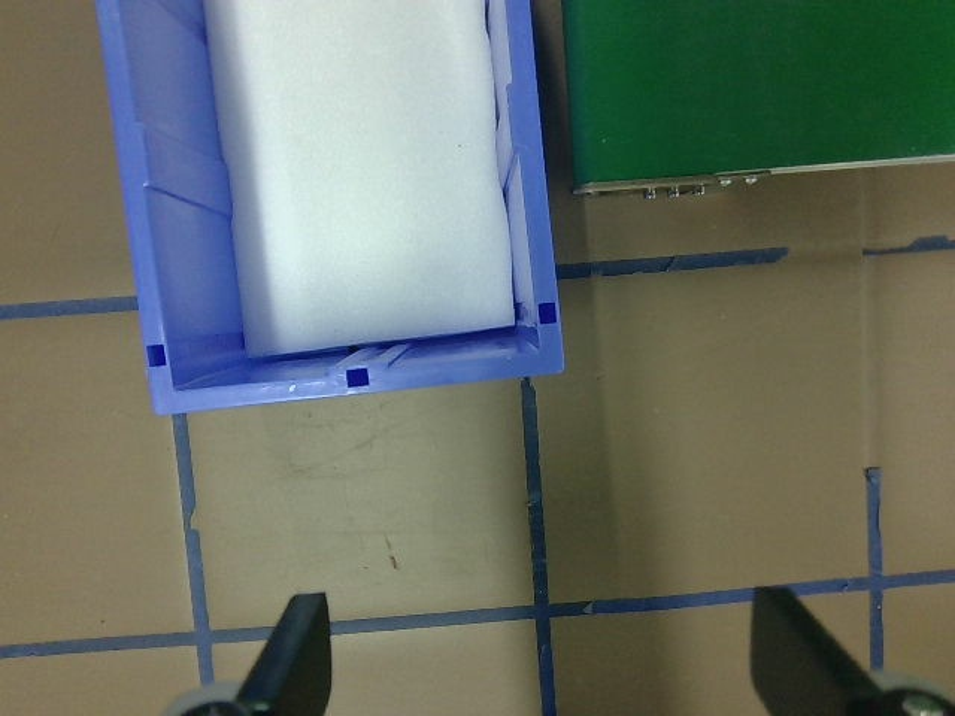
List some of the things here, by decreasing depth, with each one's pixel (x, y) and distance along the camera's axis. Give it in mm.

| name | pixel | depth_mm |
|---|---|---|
| white foam sheet | [358, 140] | 424 |
| green box | [664, 93] | 390 |
| blue plastic bin | [175, 173] | 356 |

